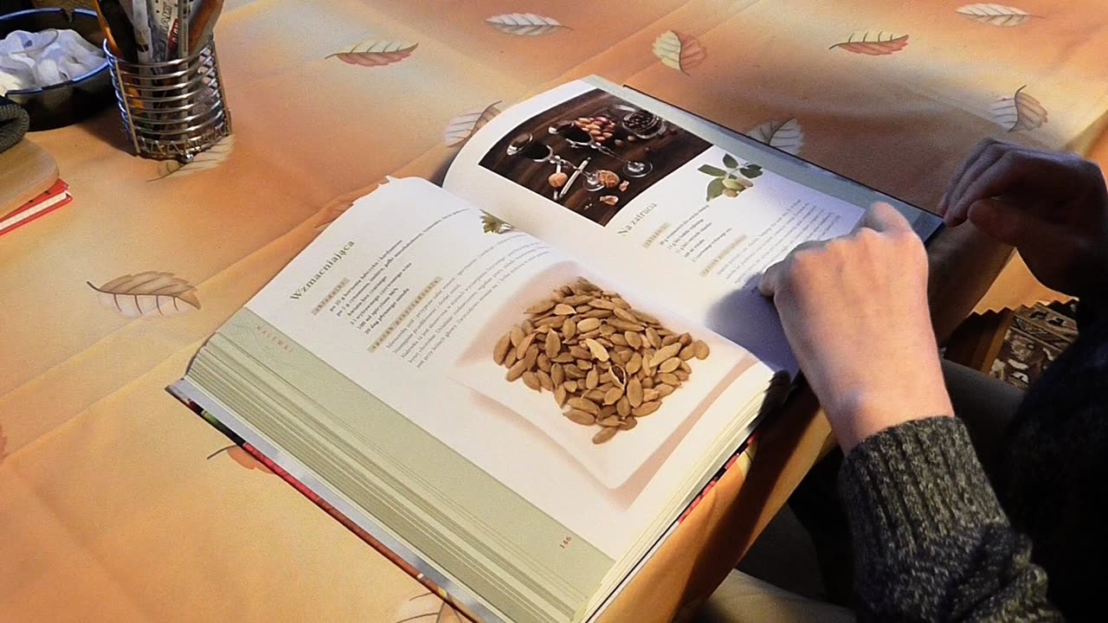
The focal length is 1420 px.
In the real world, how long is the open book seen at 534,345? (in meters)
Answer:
It's 0.37 meters long.
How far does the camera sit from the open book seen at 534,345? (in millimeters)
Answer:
Close to 819 millimeters.
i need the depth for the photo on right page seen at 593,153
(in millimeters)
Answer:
About 979 millimeters from the camera.
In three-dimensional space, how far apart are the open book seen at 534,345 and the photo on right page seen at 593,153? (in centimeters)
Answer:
I get 21 centimeters.
